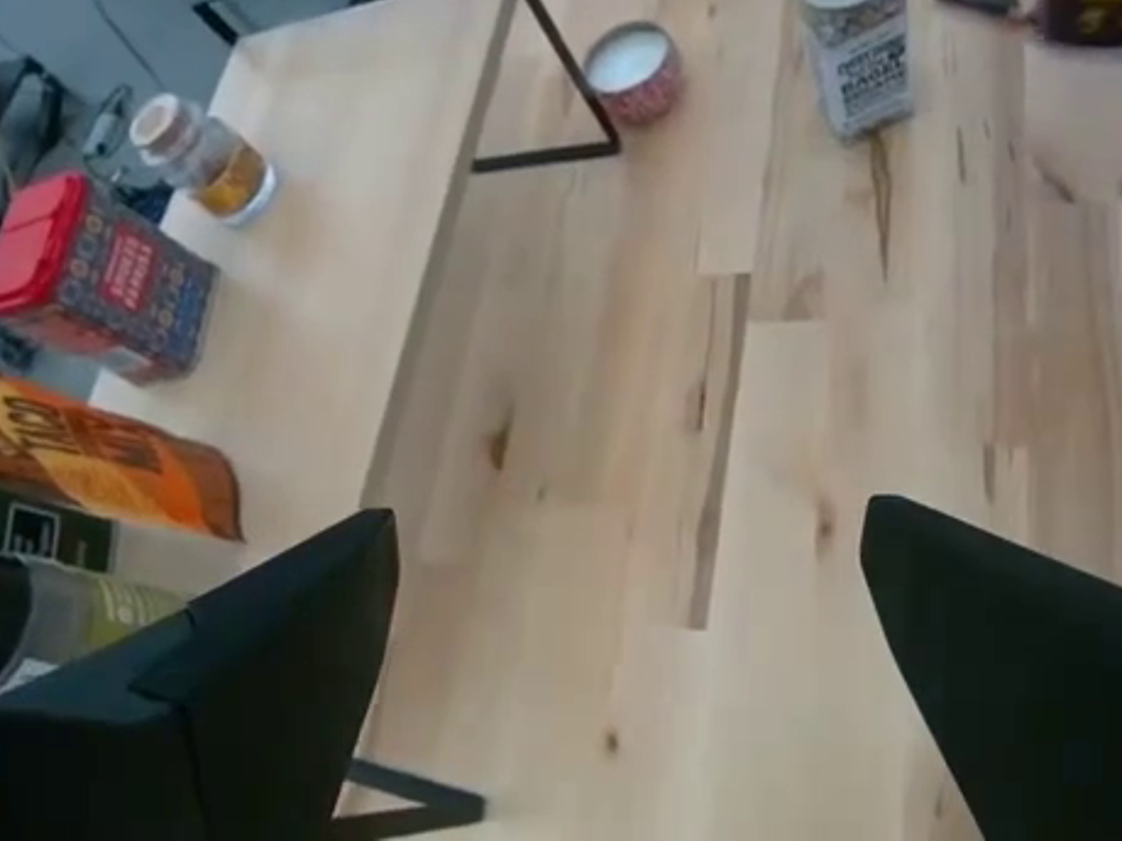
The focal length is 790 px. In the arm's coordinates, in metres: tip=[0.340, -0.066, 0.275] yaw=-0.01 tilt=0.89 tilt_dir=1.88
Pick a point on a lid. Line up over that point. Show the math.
Lid: pixel (13, 289)
Spot straight below the gripper: (824, 732)
Offset right in the image ≈ -0.274 m
Offset up in the image ≈ 0.158 m
Image right, in the arm's axes = (cos(yaw), sin(yaw)) = (cos(-0.01), sin(-0.01)) = (1.000, -0.010)
Image up, in the arm's axes = (-sin(yaw), cos(yaw)) = (0.010, 1.000)
Move = offset right * image right + offset up * image up = -0.274 * (1.000, -0.010) + 0.158 * (0.010, 1.000) = (-0.272, 0.161) m
Target = tip + move = (0.340, -0.066) + (-0.272, 0.161) = (0.068, 0.095) m
Length of the move = sqrt((-0.272)^2 + 0.161^2) = 0.316 m
Lined up before moving (within 0.02 m)? 0.316 >= 0.02, so no
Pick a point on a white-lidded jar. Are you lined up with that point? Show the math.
White-lidded jar: pixel (844, 18)
Spot straight below the gripper: (824, 732)
Offset right in the image ≈ 0.065 m
Offset up in the image ≈ 0.302 m
Image right, in the arm's axes = (cos(yaw), sin(yaw)) = (cos(-0.01), sin(-0.01)) = (1.000, -0.010)
Image up, in the arm's axes = (-sin(yaw), cos(yaw)) = (0.010, 1.000)
Move = offset right * image right + offset up * image up = 0.065 * (1.000, -0.010) + 0.302 * (0.010, 1.000) = (0.068, 0.301) m
Target = tip + move = (0.340, -0.066) + (0.068, 0.301) = (0.408, 0.235) m
Length of the move = sqrt(0.068^2 + 0.301^2) = 0.309 m
Lined up (within 0.02 m)? 0.309 >= 0.02, so no
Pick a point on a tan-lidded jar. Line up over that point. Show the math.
Tan-lidded jar: pixel (209, 165)
Spot straight below the gripper: (824, 732)
Offset right in the image ≈ -0.231 m
Offset up in the image ≈ 0.248 m
Image right, in the arm's axes = (cos(yaw), sin(yaw)) = (cos(-0.01), sin(-0.01)) = (1.000, -0.010)
Image up, in the arm's axes = (-sin(yaw), cos(yaw)) = (0.010, 1.000)
Move = offset right * image right + offset up * image up = -0.231 * (1.000, -0.010) + 0.248 * (0.010, 1.000) = (-0.229, 0.250) m
Target = tip + move = (0.340, -0.066) + (-0.229, 0.250) = (0.111, 0.184) m
Length of the move = sqrt((-0.229)^2 + 0.250^2) = 0.339 m
Lined up before moving (within 0.02 m)? 0.339 >= 0.02, so no
